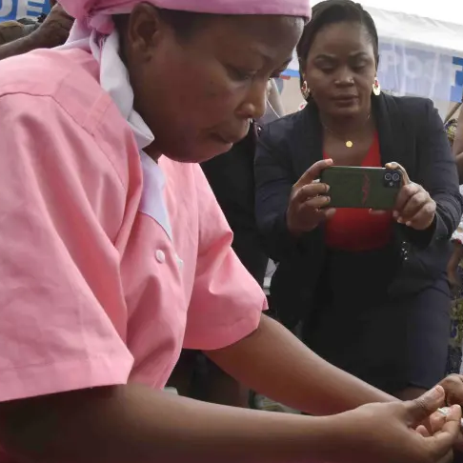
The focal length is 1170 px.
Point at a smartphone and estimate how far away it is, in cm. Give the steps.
Location: (363, 187)
Edges: (320, 179), (402, 188)
Size in the image = √((402 − 320)² + (188 − 179)²) = 82 px
Physical size ≈ 15.1 cm
Distance = focal length × physical size / size in the image = 1170 × 15.1 / 82 = 215.5 cm
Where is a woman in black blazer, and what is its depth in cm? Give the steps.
Location: (361, 250)
Edges: (329, 4), (385, 391)
Size in the image = √((385 − 329)² + (391 − 4)²) = 391 px
Physical size ≈ 75.3 cm
Distance = focal length × physical size / size in the image = 1170 × 75.3 / 391 = 225.3 cm
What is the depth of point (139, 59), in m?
1.233
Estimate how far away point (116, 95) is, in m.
1.201
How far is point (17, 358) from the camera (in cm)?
106.7
